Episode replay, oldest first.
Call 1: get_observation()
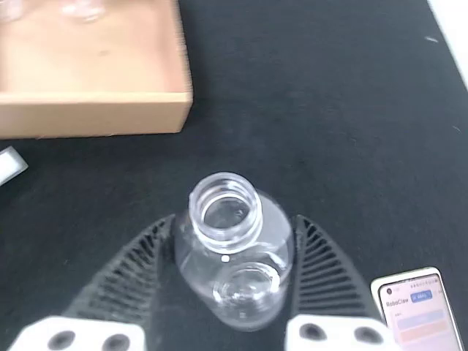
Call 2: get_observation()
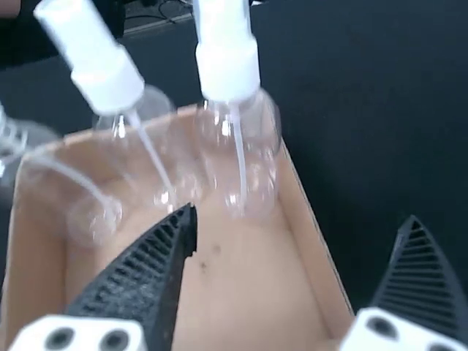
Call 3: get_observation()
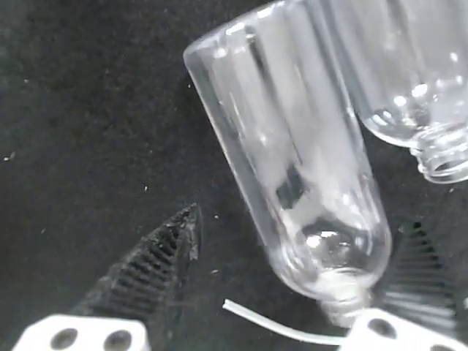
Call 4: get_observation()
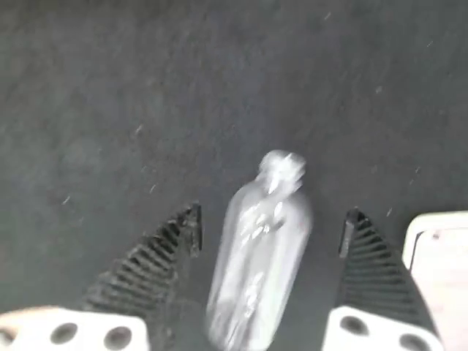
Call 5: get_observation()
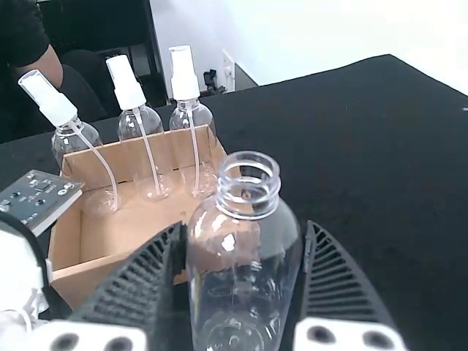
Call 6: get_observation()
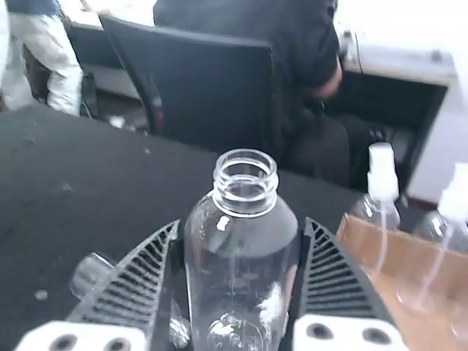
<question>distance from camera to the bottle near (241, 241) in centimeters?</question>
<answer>11 cm</answer>
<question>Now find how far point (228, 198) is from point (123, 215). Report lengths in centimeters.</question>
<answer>30 cm</answer>
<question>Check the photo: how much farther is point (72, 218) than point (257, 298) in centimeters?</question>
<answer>25 cm</answer>
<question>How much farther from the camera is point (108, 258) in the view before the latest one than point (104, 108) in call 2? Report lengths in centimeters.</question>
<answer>9 cm</answer>
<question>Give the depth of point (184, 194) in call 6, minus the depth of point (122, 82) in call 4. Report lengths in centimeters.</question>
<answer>26 cm</answer>
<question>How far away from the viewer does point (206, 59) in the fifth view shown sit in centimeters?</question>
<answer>143 cm</answer>
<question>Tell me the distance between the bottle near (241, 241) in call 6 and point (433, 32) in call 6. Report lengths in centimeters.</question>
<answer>116 cm</answer>
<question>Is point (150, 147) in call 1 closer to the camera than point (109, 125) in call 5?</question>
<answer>yes</answer>
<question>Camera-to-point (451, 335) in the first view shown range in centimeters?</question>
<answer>28 cm</answer>
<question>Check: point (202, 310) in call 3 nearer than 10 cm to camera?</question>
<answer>no</answer>
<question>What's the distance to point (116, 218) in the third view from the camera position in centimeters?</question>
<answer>14 cm</answer>
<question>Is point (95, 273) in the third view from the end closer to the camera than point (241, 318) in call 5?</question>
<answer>no</answer>
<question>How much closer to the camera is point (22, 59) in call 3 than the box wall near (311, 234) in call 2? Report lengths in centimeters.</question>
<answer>6 cm</answer>
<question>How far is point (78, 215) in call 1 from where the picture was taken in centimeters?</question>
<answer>23 cm</answer>
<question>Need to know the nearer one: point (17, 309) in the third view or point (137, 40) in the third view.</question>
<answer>point (137, 40) in the third view</answer>
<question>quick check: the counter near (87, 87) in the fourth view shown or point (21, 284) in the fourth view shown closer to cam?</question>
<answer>the counter near (87, 87) in the fourth view shown</answer>
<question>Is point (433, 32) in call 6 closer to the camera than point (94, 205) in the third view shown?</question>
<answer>no</answer>
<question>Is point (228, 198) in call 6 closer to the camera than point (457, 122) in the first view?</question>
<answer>yes</answer>
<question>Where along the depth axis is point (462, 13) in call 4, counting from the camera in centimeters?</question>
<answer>15 cm</answer>
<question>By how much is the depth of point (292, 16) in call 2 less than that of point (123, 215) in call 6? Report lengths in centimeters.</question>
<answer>7 cm</answer>
